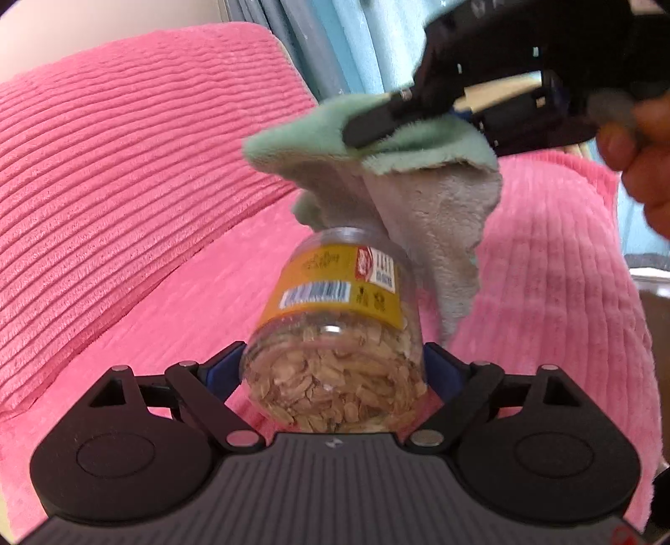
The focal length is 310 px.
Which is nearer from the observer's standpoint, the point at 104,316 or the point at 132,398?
the point at 132,398

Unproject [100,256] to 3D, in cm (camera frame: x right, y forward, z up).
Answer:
(-30.4, 32.2, 3.6)

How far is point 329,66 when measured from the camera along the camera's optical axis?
0.666 metres

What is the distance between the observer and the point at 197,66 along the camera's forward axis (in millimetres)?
436

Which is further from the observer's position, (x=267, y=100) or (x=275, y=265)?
(x=267, y=100)

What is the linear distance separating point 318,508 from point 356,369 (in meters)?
0.059

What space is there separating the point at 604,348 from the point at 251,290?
251mm

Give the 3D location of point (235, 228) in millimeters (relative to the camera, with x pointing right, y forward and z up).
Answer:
(-141, 416, 78)

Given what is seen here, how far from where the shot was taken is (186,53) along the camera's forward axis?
420 mm

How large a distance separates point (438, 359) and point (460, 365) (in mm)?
13

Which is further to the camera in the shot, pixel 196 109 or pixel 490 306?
pixel 196 109

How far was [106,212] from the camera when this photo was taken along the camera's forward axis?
1.073 feet

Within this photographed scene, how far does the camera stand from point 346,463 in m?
0.055

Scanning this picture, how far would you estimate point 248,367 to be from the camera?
0.356 ft

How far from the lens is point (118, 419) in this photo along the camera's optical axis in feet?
0.194

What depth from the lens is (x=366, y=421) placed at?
10.6cm

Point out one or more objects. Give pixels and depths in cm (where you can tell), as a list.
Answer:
- cloth (419, 189)
- pink blanket (545, 273): 17.2 cm
- clear plastic jar (335, 331)
- pink ribbed cushion (126, 168): 34.6 cm

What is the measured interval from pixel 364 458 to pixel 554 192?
32.1 cm
